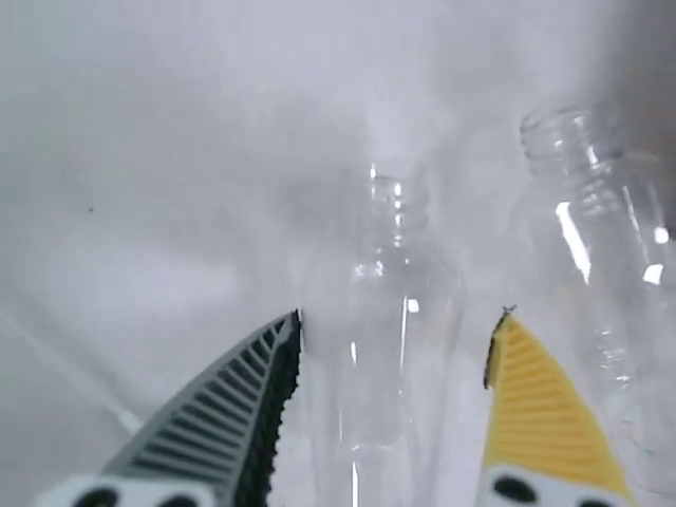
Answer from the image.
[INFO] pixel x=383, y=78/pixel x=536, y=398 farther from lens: pixel x=383, y=78
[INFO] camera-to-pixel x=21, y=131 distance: 12.4 cm
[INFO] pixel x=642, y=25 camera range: 11.5 cm
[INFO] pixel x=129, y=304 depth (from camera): 14.6 cm
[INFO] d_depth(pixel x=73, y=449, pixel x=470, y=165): 4.2 cm
